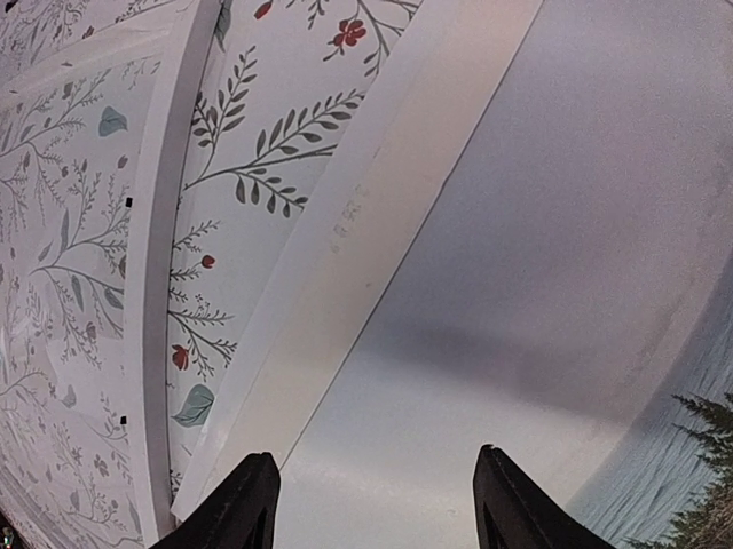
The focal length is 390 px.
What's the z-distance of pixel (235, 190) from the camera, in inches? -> 5.7in
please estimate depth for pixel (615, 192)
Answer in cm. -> 10.2cm
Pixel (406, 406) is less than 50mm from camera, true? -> nope
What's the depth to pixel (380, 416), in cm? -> 12.8cm
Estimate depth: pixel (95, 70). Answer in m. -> 0.181m
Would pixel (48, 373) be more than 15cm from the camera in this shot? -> yep
